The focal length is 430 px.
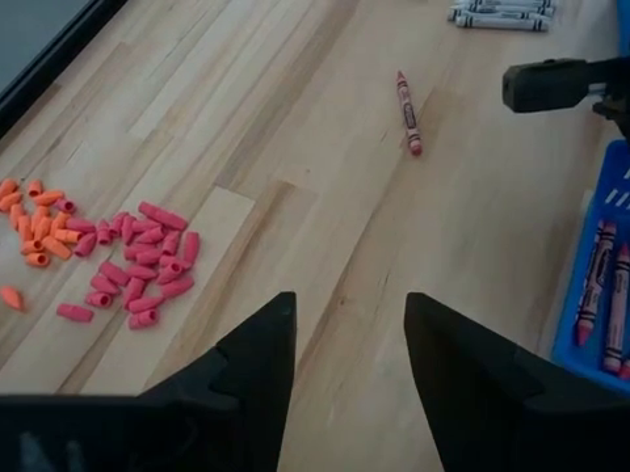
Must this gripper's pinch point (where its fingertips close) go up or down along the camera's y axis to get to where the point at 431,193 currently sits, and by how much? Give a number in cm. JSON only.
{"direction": "up", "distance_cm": 5.4}

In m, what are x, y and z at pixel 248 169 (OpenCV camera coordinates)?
(-0.057, -0.057, 0.370)

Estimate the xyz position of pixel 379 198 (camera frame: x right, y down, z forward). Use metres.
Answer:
(0.052, -0.030, 0.339)

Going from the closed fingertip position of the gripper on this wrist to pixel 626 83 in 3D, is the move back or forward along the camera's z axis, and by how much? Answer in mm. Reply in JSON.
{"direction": "forward", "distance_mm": 100}

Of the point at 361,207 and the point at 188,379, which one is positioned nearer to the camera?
the point at 188,379

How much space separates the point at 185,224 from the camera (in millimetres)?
353

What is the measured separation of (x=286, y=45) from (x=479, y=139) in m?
0.22

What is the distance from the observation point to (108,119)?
423mm

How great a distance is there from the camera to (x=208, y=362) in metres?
0.07

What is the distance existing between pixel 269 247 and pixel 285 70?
19.1 centimetres

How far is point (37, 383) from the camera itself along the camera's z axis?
31.1cm

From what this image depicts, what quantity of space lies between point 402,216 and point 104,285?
0.24 m

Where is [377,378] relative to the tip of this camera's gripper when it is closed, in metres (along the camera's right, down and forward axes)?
(0.031, 0.074, 0.170)

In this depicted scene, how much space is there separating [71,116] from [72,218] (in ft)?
0.42

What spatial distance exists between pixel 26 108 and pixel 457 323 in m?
0.51

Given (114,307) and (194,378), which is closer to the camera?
(194,378)

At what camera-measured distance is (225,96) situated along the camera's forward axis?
414 mm

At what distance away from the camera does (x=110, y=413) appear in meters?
0.03

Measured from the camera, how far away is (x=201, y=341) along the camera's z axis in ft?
1.01

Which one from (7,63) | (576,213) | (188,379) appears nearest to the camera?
(188,379)

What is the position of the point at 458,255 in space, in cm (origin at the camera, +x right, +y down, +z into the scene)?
(10.4, 1.4, 30.9)

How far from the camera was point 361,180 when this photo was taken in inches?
13.74

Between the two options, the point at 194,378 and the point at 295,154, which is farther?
the point at 295,154

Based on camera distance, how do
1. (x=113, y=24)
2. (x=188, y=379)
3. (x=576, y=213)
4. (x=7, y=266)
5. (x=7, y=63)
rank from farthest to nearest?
(x=7, y=63) → (x=113, y=24) → (x=7, y=266) → (x=576, y=213) → (x=188, y=379)

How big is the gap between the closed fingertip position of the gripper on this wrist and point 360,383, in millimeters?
188

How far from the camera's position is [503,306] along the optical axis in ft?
0.94

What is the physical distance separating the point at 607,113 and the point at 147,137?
364 millimetres
